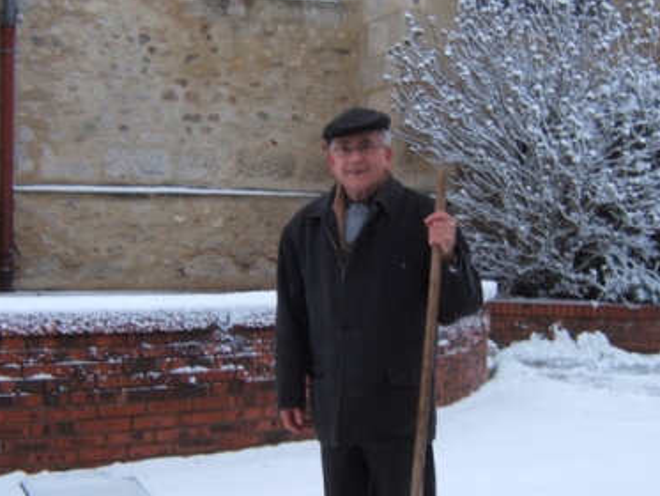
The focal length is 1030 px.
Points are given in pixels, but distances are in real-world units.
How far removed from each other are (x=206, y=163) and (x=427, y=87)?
104 inches

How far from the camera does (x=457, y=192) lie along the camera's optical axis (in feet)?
32.4

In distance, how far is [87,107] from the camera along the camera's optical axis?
36.0 feet

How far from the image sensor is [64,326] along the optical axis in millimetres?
5250

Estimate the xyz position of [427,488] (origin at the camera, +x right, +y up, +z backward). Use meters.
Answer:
(0.33, -0.81, -3.46)

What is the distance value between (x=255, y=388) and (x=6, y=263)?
5579 mm

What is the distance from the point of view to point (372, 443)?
337cm

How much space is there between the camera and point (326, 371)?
3.46 metres

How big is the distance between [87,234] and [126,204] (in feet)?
1.71

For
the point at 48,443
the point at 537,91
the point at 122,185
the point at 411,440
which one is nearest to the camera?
the point at 411,440

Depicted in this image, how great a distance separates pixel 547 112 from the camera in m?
9.29

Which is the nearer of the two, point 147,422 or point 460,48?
point 147,422

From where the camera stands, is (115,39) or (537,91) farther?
(115,39)

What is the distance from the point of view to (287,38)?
11.6m

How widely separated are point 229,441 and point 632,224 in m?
4.86

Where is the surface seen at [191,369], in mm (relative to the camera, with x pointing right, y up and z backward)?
(-746, -655, -5566)

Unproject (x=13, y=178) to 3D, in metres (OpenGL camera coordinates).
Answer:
(-3.27, 0.72, -10.65)

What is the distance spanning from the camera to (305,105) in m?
11.7

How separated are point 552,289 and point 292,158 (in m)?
3.50

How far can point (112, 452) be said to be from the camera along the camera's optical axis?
214 inches

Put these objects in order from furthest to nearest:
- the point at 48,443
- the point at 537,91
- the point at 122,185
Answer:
the point at 122,185 → the point at 537,91 → the point at 48,443

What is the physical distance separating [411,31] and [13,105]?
13.5 feet

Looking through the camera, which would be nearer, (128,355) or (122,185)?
(128,355)
